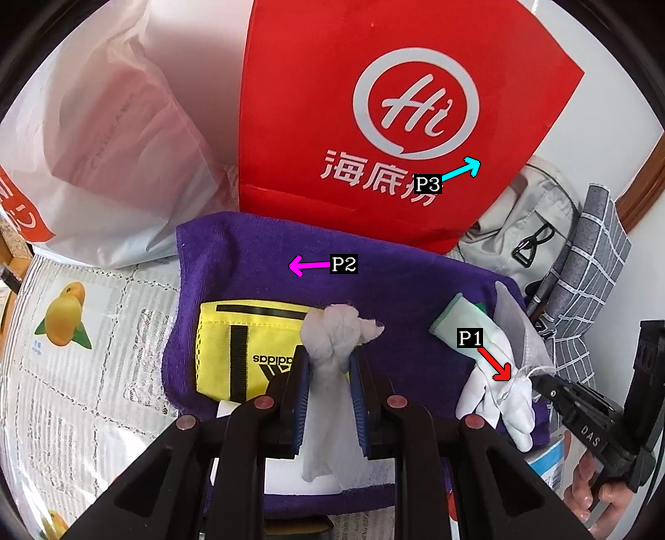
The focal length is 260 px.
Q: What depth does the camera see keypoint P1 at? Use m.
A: 0.173 meters.
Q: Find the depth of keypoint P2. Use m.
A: 0.208 meters.
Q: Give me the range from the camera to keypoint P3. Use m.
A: 0.156 meters.
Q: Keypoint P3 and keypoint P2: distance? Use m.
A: 0.174 meters.
